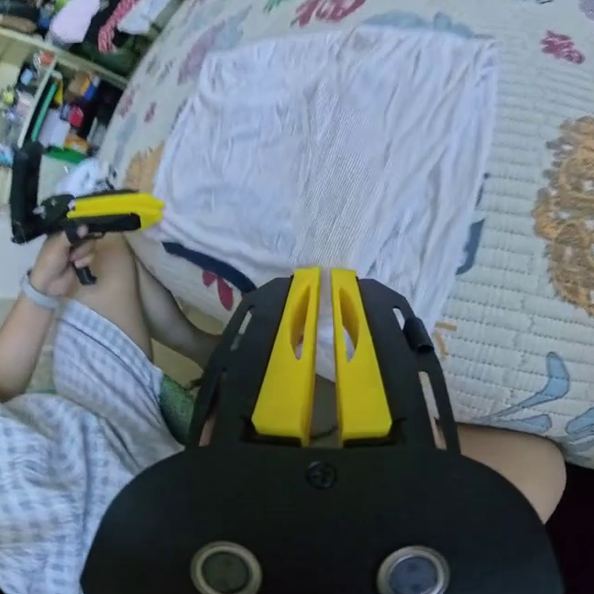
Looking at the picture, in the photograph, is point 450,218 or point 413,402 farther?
point 450,218

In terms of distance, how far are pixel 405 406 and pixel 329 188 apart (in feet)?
0.63

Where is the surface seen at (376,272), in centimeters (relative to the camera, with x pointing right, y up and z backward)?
(6.1, 1.8, -19.2)

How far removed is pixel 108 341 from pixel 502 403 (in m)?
0.49

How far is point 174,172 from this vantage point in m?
0.35

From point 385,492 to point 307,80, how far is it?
0.33m

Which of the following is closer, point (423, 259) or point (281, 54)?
point (423, 259)

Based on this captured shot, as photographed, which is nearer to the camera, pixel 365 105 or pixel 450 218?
pixel 450 218

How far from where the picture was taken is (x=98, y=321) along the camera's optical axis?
0.35m

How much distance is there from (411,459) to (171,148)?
48.0 centimetres

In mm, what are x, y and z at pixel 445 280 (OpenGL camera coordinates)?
(107, 10, -166)

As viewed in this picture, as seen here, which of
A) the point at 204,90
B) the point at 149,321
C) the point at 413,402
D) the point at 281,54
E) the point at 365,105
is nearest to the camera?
the point at 413,402

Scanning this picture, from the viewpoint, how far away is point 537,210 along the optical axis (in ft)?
0.42

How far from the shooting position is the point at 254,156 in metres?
0.26

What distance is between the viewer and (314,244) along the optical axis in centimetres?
22.0

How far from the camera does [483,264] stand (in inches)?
6.00

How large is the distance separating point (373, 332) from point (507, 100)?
22.8cm

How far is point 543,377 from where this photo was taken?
12.6cm

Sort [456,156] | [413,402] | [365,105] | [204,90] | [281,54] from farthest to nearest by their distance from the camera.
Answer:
[204,90] > [281,54] > [365,105] > [456,156] > [413,402]

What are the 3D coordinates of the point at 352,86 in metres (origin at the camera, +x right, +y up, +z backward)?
(0.050, 0.204, -0.195)

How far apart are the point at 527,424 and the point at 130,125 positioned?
874mm

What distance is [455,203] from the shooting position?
0.523 feet

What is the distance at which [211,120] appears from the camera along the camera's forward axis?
1.002 feet
